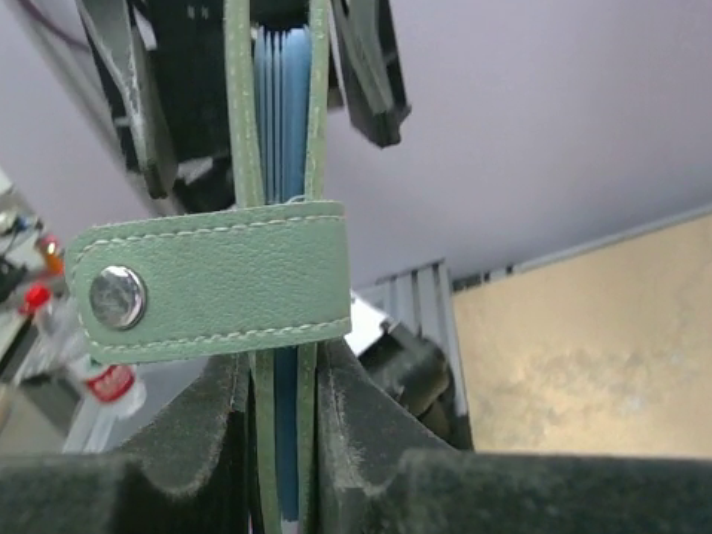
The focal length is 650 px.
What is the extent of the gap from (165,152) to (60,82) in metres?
0.64

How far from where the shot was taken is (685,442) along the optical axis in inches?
22.07

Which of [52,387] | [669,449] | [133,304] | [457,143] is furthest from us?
[52,387]

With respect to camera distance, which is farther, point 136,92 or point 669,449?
point 669,449

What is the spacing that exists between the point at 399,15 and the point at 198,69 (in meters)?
0.47

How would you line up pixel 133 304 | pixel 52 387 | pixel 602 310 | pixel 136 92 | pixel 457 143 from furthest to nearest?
1. pixel 52 387
2. pixel 457 143
3. pixel 602 310
4. pixel 136 92
5. pixel 133 304

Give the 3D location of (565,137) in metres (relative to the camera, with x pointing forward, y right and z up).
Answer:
(0.771, 0.239, 0.149)

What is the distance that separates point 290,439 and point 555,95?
2.295 ft

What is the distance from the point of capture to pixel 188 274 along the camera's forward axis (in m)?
0.10

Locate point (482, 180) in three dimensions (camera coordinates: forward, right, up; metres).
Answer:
(0.810, 0.152, 0.105)

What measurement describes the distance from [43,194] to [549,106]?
693 mm

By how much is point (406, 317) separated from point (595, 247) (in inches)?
9.51

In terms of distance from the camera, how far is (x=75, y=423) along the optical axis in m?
0.93

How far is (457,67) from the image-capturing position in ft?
2.38

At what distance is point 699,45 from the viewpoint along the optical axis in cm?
70.6

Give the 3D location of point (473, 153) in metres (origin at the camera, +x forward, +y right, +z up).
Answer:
(0.789, 0.138, 0.135)

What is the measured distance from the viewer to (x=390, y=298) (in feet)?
2.88

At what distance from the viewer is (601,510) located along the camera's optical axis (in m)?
0.03

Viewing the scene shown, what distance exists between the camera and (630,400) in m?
0.61

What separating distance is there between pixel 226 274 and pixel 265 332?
0.44 inches

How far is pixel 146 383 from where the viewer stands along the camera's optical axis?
3.119 ft

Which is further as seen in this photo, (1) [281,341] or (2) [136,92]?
(2) [136,92]
